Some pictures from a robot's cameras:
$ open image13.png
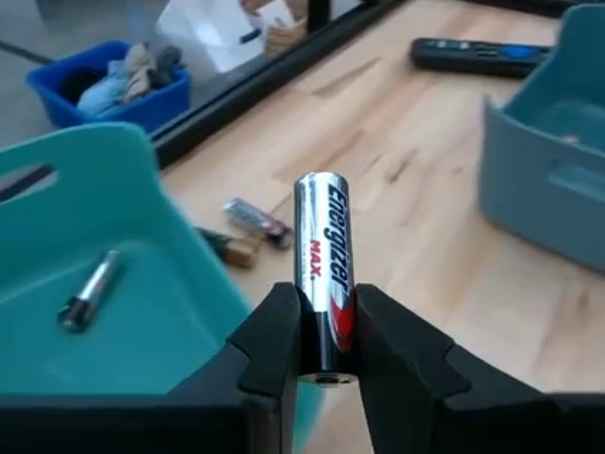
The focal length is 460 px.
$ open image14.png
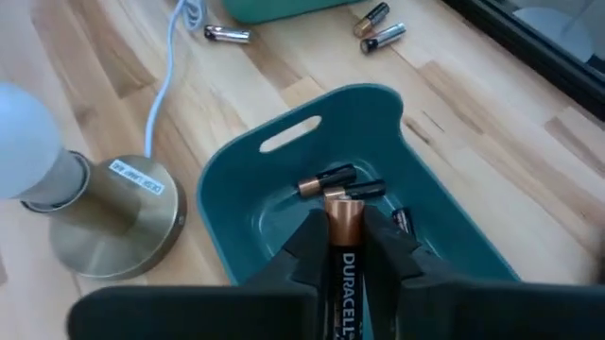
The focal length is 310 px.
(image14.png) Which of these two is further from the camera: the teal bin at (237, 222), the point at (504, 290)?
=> The teal bin at (237, 222).
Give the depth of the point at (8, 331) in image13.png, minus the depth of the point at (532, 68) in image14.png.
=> -0.067 meters.
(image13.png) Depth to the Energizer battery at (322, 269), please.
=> 0.105 meters.
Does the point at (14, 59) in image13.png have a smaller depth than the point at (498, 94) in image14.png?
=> No.
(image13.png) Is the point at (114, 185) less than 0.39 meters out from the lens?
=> Yes.
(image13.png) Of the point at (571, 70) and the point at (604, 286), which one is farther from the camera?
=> The point at (571, 70).
